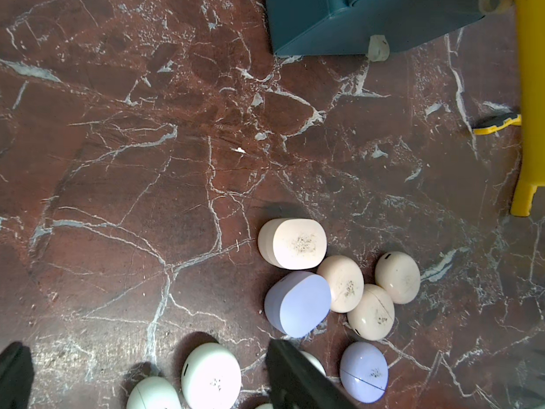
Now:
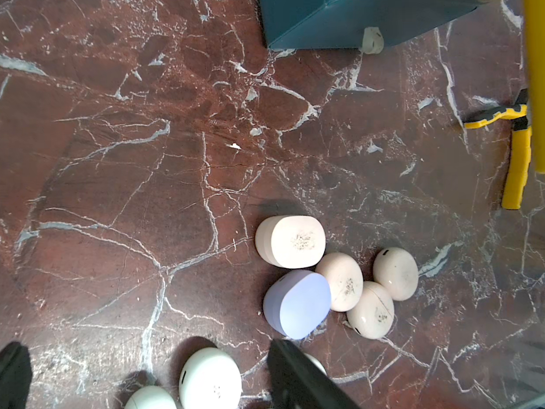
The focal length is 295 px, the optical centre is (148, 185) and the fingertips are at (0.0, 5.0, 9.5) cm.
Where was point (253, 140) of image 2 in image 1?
[258, 144]
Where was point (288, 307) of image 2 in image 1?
[288, 307]
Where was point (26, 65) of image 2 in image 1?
[42, 72]
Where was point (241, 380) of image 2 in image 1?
[241, 375]
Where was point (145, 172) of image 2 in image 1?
[152, 174]
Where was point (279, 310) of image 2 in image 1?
[279, 309]
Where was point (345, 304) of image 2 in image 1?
[345, 306]
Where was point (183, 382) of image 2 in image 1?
[185, 374]
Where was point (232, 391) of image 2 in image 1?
[232, 385]
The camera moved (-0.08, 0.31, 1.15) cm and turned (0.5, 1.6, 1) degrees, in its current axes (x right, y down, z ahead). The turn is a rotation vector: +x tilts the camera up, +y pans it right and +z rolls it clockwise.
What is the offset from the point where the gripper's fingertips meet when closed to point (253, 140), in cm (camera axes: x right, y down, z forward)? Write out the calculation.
Same point in image 1: (258, 144)
Lens distortion: small
Without the rotation = (258, 144) rotated by (-0.5, -1.6, -1) degrees = (248, 145)
Disparity in x = 248 - 253 = -5 px, too small to triangulate
Estimated depth ≈ 26.6 cm
Right of the camera ≈ 9.5 cm
Down from the camera ≈ -3.8 cm
From the fingertips = (right, down, depth) - fingertips = (9.5, -3.8, 26.6) - (0.0, 5.0, 9.5) = (9.5, -8.8, 17.1) cm
Between the fingers? no
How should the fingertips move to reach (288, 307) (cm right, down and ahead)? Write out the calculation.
Same point in image 1: (288, 307)
Lens distortion: small
Without the rotation = (288, 307) rotated by (-0.5, -1.6, -1) degrees = (281, 306)
Disparity in x = 281 - 288 = -7 px, too small to triangulate
Estimated depth ≈ 23.8 cm
Right of the camera ≈ 11.3 cm
Down from the camera ≈ 9.2 cm
From the fingertips = (right, down, depth) - fingertips = (11.3, 9.2, 23.8) - (0.0, 5.0, 9.5) = (11.3, 4.2, 14.3) cm
Between the fingers? no
